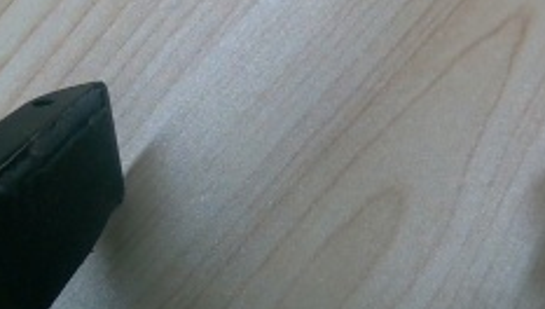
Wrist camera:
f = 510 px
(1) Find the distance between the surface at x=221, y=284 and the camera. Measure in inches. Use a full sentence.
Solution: The surface at x=221, y=284 is at a depth of 3.7in.
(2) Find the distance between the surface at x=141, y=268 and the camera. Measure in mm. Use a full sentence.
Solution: The camera sees the surface at x=141, y=268 at a depth of 95mm.
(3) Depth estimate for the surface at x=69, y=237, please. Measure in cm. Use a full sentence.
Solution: The estimated depth of the surface at x=69, y=237 from the camera is 7.5cm.
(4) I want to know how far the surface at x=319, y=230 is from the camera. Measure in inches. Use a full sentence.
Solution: The estimated depth of the surface at x=319, y=230 from the camera is 3.7in.
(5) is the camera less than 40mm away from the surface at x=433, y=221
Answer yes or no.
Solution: No.
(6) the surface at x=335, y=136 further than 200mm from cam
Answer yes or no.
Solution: No.
